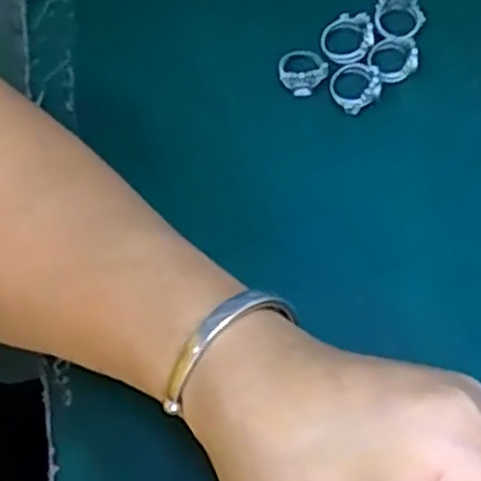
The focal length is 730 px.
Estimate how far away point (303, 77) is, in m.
0.323
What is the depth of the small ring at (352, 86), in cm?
32.1
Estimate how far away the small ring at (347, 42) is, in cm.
32.5
